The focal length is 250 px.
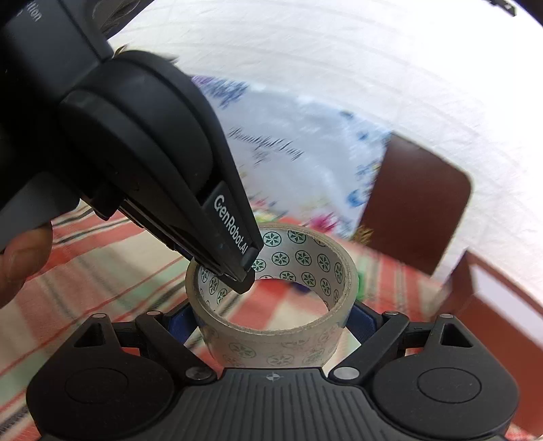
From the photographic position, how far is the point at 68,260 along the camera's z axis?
194 mm

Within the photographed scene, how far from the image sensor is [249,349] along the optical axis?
8.8 centimetres

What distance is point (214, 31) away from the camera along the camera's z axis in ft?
1.520

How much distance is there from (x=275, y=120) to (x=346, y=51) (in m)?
0.223

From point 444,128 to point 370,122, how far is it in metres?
0.164

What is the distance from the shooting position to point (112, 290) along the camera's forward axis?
0.191m

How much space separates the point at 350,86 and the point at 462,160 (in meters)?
0.278

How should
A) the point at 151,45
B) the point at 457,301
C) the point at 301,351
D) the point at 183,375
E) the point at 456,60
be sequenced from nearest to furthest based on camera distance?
the point at 183,375 → the point at 301,351 → the point at 457,301 → the point at 456,60 → the point at 151,45

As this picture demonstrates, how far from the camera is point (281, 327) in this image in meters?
0.228

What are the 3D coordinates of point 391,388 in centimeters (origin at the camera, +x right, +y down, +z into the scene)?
(2.7, 3.5, 4.7)

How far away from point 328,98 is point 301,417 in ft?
1.735

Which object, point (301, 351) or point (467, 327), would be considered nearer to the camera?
point (301, 351)

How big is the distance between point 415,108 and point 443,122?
2.59 inches

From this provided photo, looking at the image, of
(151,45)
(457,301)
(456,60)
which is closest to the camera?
(457,301)

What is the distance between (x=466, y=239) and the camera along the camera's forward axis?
17.25 inches

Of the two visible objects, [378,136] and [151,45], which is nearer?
[378,136]

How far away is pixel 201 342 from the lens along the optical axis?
183 mm

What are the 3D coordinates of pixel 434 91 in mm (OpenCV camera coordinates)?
(326, -302, 371)

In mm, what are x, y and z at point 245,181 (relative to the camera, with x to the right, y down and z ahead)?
(-65, -125, 534)

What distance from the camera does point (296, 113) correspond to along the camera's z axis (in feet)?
1.507

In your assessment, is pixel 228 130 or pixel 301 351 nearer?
pixel 301 351

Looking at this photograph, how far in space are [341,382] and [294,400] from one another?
1.4cm

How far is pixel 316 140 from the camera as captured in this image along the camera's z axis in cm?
46.4
